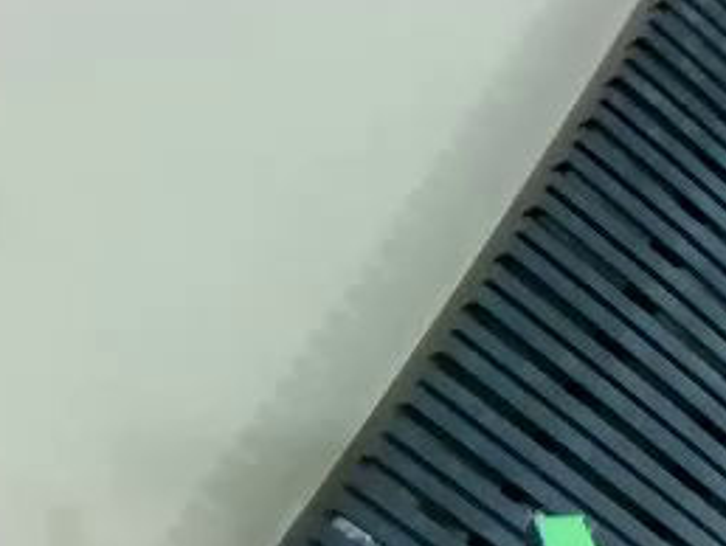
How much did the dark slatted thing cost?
Can't tell from a photo.
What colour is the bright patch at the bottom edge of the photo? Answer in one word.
Green
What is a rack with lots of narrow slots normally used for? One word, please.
Storage
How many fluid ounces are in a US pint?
16 fluid ounces
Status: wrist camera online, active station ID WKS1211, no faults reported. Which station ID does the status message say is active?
The active station ID is WKS1211.
What's the camera's distance to the rack near column 710, row 353? Give it in cm.
Around 27.7 centimeters.
